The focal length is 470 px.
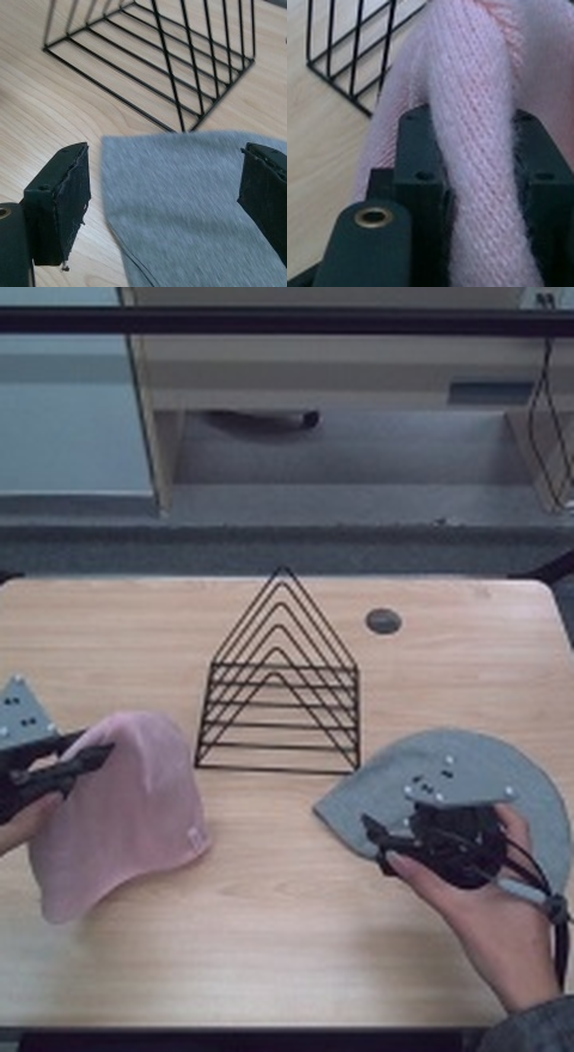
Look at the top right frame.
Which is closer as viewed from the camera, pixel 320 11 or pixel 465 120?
pixel 465 120

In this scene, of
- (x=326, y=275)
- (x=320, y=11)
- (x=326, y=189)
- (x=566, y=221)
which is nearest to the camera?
(x=326, y=275)

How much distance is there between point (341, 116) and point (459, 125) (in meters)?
0.283

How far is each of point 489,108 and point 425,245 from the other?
0.028 metres

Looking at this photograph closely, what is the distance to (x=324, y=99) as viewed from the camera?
1.220 feet

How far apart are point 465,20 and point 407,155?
32mm

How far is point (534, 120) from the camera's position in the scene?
0.103m

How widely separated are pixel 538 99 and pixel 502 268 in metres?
0.055

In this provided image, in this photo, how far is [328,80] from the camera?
37.8 cm

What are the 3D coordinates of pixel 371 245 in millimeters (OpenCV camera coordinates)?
(-8, 14, 66)

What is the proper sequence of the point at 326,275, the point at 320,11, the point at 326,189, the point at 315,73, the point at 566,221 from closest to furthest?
the point at 326,275
the point at 566,221
the point at 326,189
the point at 315,73
the point at 320,11

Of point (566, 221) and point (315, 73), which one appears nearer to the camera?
point (566, 221)

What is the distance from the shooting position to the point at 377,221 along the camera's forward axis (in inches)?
2.91

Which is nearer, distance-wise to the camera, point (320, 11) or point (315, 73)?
point (315, 73)

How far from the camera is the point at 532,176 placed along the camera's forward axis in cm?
8.2

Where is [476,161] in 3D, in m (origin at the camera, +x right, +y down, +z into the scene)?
(0.008, 0.003, 0.085)

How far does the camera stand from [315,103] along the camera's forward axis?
14.58 inches

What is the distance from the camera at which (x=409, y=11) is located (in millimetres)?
410

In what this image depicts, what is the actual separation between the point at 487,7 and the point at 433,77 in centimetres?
1.9

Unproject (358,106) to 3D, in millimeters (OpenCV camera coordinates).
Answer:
(-56, -29, 359)

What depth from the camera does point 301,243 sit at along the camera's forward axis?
12.06 inches

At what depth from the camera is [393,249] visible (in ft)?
0.214

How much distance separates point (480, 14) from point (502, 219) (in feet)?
0.142
